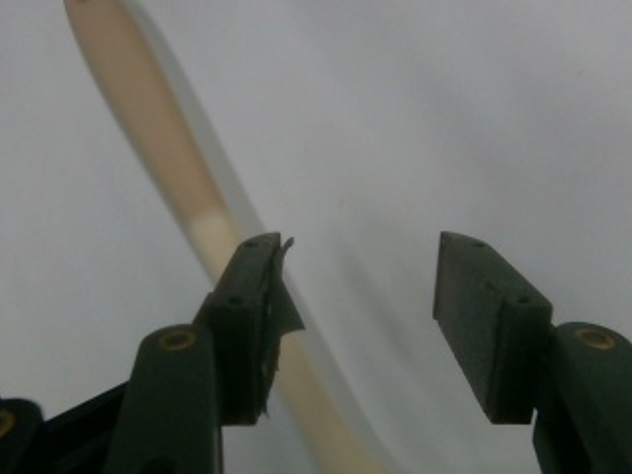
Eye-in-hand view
What's the distance from my viewpoint to the spoon handle located at column 160, row 127? Use a full sentence.
=> From the viewpoint of this photo, the spoon handle located at column 160, row 127 is 7 inches away.
Point column 322, row 76 is how far from the camera? Use a full sentence.
=> The distance from the camera to point column 322, row 76 comes out to 7 inches.
If I drew a straight line from point column 160, row 99 to point column 322, row 76, how long would it be? Use a full sentence.
=> The real-world distance between point column 160, row 99 and point column 322, row 76 is approximately 3 inches.
